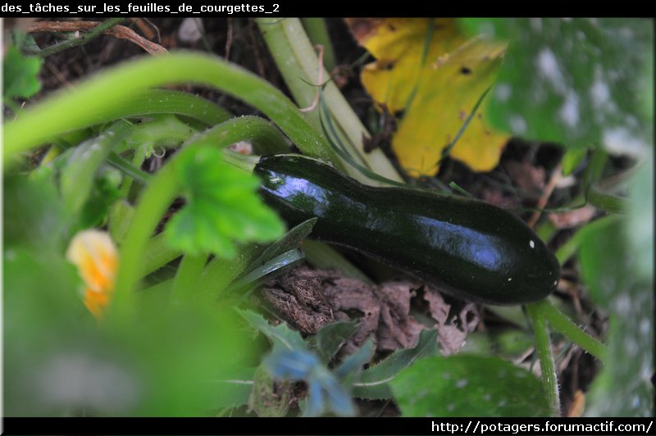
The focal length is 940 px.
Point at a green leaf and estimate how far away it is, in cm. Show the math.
Position in the image: (467, 388)
Opposite edges: (390, 383), (543, 393)
Apparent size = sqrt((543 - 390)**2 + (393 - 383)**2) = 153 px
Physical size ~ 8.8 cm
Distance from the camera = focal length * physical size / apparent size = 940 * 8.8 / 153 = 54.1 cm
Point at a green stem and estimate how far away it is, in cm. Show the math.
Position in the image: (148, 77)
Opposite edges: (6, 126), (289, 99)
Apparent size = sqrt((289 - 6)**2 + (126 - 99)**2) = 284 px
Physical size ~ 14.9 cm
Distance from the camera = focal length * physical size / apparent size = 940 * 14.9 / 284 = 49.3 cm
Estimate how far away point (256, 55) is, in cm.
74.3
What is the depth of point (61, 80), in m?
0.748
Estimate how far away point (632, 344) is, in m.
0.487
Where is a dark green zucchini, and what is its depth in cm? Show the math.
Position in the image: (416, 231)
Opposite edges: (253, 170), (556, 280)
Apparent size = sqrt((556 - 253)**2 + (280 - 170)**2) = 322 px
Physical size ~ 21.7 cm
Distance from the camera = focal length * physical size / apparent size = 940 * 21.7 / 322 = 63.3 cm
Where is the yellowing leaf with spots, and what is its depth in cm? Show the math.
Position in the image: (432, 88)
Opposite edges: (391, 18), (480, 170)
Apparent size = sqrt((480 - 391)**2 + (170 - 18)**2) = 176 px
Physical size ~ 13.7 cm
Distance from the camera = focal length * physical size / apparent size = 940 * 13.7 / 176 = 73.2 cm
